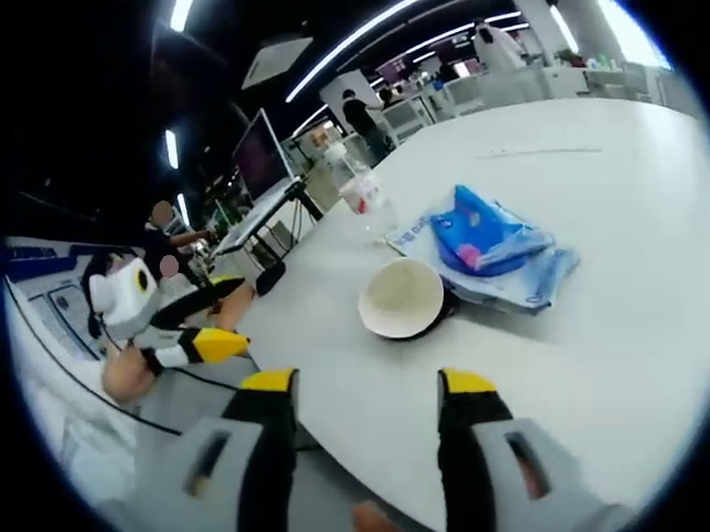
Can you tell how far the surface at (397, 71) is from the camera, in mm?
2524
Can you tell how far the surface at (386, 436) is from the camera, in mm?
161
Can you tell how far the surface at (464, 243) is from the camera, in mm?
229
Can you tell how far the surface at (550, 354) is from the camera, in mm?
131
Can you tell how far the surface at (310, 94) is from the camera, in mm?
4370
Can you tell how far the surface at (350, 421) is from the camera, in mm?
189
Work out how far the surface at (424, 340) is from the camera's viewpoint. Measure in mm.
216
